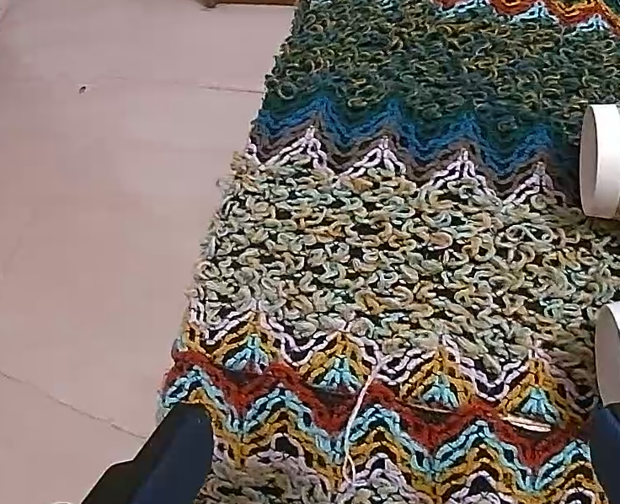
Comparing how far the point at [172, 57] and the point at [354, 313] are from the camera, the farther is the point at [172, 57].
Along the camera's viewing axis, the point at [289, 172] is 26 centimeters out.
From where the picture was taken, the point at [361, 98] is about 27 centimeters away.
